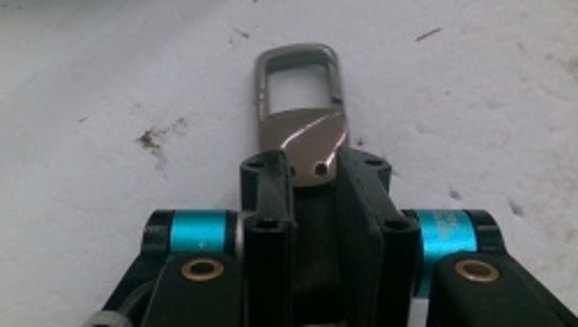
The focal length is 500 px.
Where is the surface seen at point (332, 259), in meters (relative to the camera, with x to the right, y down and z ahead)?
(0.008, 0.018, 0.092)

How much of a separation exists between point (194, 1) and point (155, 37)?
17 millimetres

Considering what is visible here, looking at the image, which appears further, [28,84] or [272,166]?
[28,84]

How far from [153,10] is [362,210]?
98 mm

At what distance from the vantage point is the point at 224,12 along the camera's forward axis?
0.14 m

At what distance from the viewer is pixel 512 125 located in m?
0.13

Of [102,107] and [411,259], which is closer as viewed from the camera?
[411,259]

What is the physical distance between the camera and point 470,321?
0.203 ft

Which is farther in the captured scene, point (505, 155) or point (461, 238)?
point (505, 155)

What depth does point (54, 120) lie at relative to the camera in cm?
12.6

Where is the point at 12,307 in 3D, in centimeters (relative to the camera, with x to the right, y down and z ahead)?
(-5.9, 3.1, 10.3)

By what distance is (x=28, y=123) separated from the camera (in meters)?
0.13

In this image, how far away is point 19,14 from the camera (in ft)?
0.47

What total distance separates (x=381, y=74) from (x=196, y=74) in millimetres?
49

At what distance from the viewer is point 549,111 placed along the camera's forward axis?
13.0 cm

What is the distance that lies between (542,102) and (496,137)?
17 millimetres

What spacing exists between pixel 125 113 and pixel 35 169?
1.01 inches

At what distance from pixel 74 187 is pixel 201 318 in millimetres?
71

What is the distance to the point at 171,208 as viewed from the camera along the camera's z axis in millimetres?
115

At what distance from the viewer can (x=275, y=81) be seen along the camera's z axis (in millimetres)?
133

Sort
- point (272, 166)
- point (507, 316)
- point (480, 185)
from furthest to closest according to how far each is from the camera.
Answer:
point (480, 185)
point (272, 166)
point (507, 316)

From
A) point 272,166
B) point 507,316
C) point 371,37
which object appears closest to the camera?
point 507,316

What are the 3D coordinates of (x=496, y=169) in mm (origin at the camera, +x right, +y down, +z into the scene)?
(49, 1, 121)
